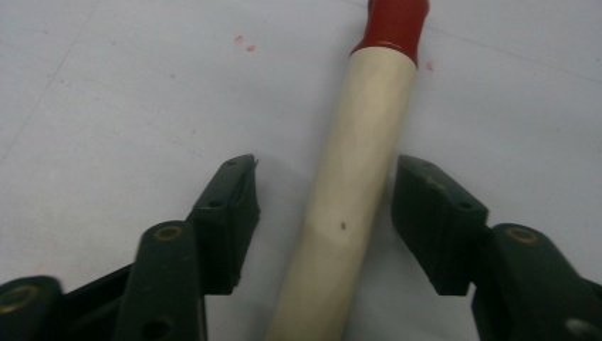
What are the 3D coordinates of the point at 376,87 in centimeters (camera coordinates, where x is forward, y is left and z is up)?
(10.0, -2.5, 2.7)

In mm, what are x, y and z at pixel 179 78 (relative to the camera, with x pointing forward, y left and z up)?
(120, 47, 36)

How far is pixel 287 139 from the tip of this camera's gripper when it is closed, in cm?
2.3

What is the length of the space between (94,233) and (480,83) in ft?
0.509

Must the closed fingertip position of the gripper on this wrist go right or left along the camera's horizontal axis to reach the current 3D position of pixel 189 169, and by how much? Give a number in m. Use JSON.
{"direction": "left", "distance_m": 0.049}

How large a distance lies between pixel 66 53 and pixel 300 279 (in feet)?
0.412

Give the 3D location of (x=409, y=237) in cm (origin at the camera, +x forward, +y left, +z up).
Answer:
(8.4, -3.0, -1.8)

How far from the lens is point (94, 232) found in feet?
0.349

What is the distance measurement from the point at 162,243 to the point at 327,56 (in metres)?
0.094

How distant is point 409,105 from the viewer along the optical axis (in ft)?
0.392

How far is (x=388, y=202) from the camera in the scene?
98 mm

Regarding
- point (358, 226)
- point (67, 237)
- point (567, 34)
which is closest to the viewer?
point (358, 226)

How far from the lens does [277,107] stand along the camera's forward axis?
11.8cm

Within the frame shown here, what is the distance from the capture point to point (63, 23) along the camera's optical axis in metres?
0.124

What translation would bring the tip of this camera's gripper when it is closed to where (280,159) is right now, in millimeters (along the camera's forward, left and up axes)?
(1, 16, 10)

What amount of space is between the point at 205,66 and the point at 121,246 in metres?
0.073

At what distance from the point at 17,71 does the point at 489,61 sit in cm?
18.6

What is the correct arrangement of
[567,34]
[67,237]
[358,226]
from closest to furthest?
[358,226] < [67,237] < [567,34]

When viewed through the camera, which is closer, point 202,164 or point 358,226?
point 358,226

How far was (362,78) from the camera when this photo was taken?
102mm

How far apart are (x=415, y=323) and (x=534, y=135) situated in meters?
0.084

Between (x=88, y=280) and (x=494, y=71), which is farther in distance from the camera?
(x=494, y=71)

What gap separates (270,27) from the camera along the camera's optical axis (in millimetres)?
125

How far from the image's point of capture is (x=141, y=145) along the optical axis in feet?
0.373

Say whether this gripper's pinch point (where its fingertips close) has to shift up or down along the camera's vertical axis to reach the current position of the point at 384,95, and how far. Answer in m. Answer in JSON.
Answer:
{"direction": "up", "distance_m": 0.031}

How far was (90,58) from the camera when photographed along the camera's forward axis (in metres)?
0.121

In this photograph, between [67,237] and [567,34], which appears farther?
[567,34]
